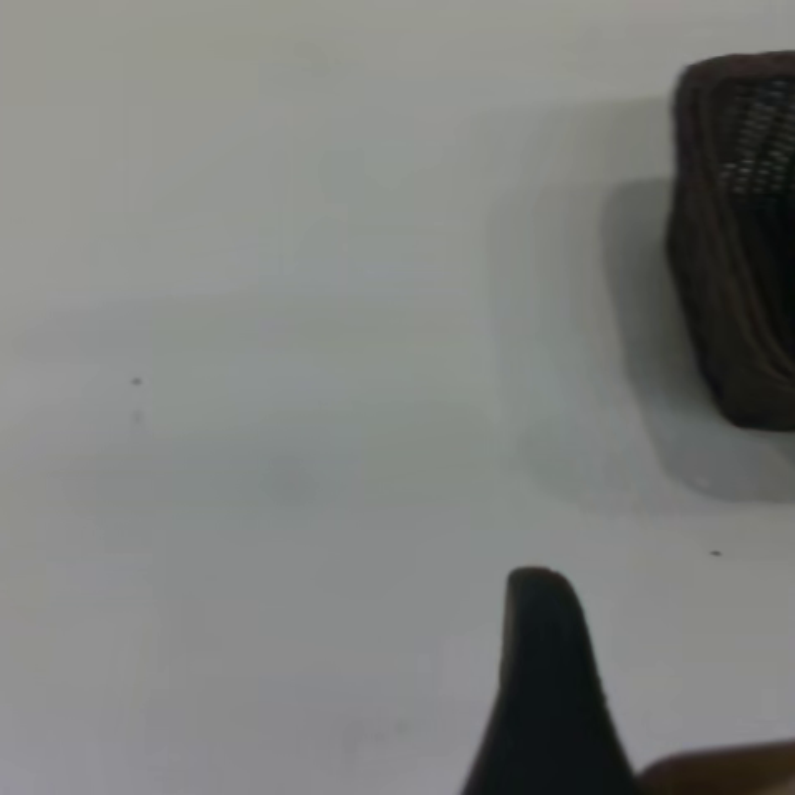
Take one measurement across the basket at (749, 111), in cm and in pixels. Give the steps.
Actual size ≈ 18.3 cm
Opposite edges: (780, 53), (780, 429)
Size in pixels = 429 − 53 = 376 px
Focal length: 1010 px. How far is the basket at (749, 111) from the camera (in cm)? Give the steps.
Distance from the camera = focal length × actual size ÷ size in pixels = 1010 × 18.3 ÷ 376 = 49.2 cm
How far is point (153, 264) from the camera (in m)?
0.551
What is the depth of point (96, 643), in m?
0.459
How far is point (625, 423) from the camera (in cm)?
52.0
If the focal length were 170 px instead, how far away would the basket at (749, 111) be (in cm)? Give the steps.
Distance from the camera = focal length × actual size ÷ size in pixels = 170 × 18.3 ÷ 376 = 8.3 cm
